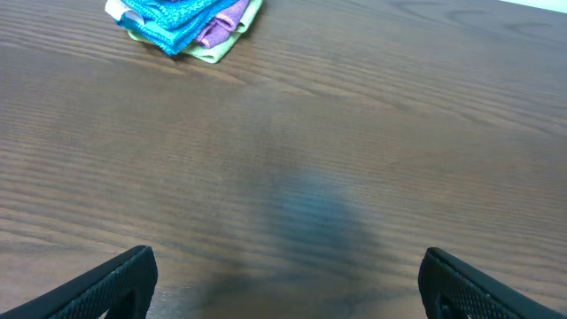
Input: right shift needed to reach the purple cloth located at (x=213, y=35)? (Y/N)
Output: N
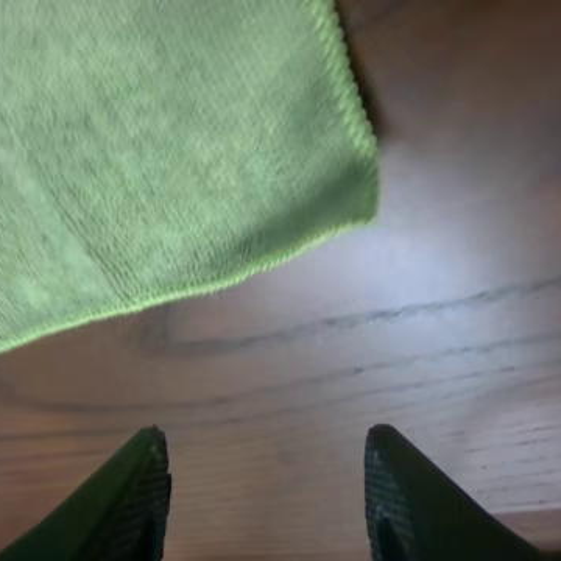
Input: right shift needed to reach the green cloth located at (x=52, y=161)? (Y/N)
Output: N
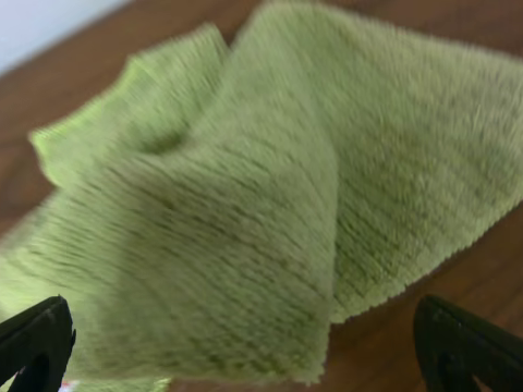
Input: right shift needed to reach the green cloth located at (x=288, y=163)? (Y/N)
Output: Y
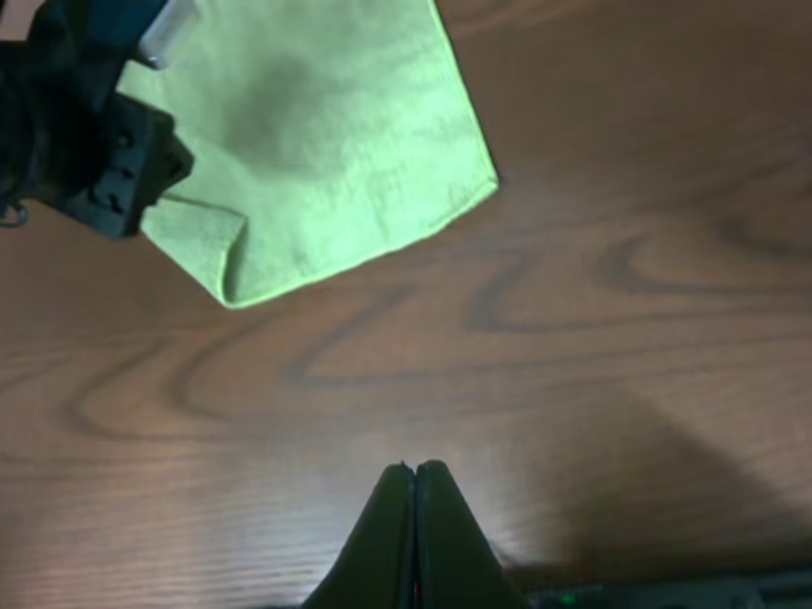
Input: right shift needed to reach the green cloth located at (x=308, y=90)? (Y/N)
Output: N
